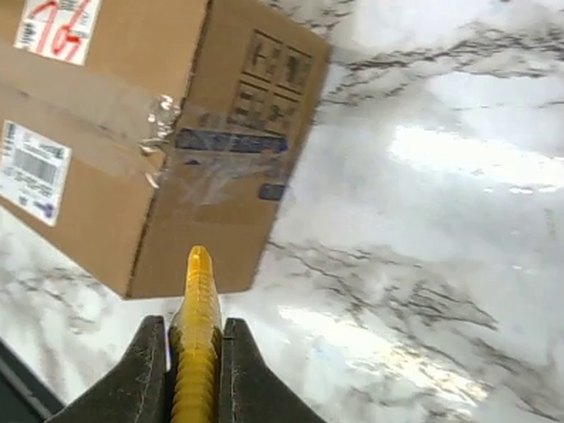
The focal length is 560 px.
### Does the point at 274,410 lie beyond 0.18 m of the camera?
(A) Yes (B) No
(B) No

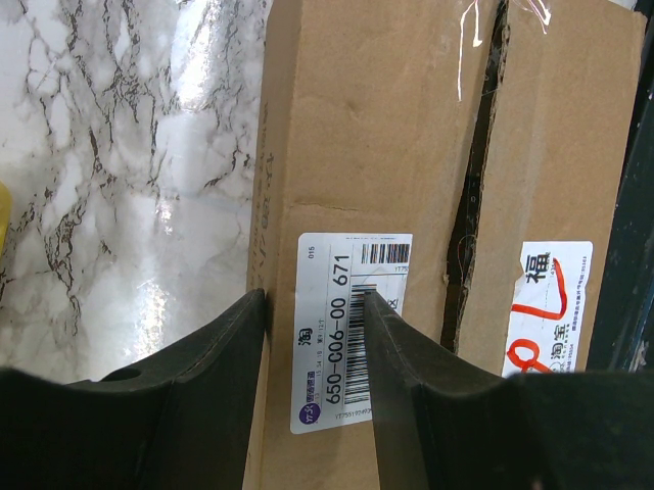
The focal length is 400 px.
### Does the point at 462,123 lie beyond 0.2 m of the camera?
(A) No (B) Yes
(A) No

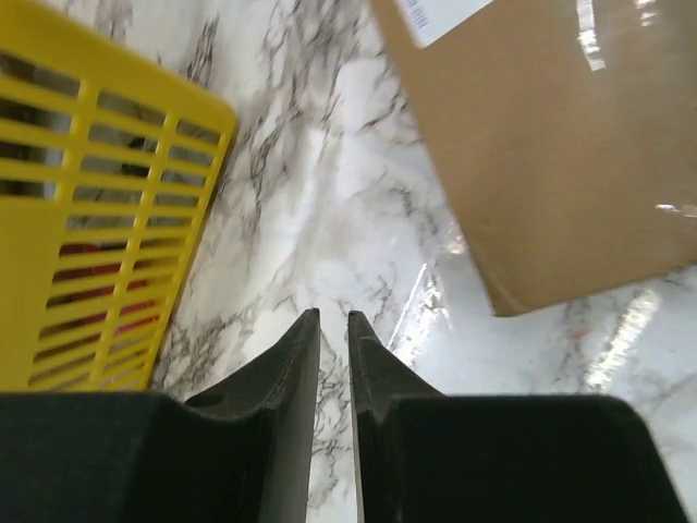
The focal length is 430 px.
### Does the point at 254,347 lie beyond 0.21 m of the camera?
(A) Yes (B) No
(A) Yes

